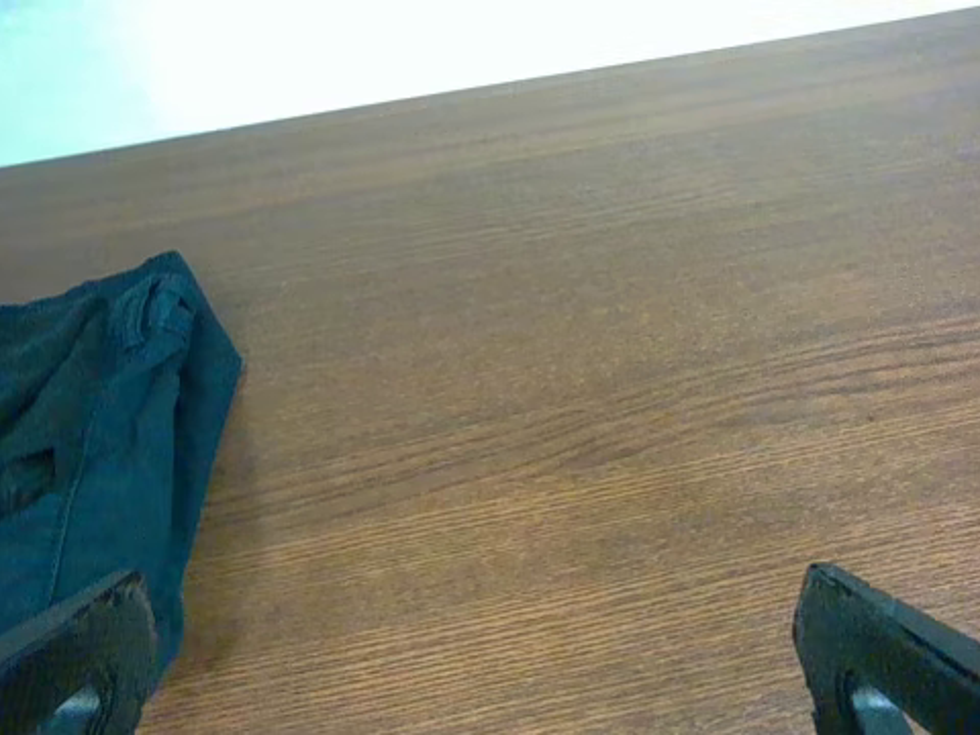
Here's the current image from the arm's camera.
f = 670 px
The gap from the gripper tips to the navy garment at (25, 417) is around 23cm.
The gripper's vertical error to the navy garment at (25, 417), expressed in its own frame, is 6cm down.
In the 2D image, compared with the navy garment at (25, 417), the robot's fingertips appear lower.
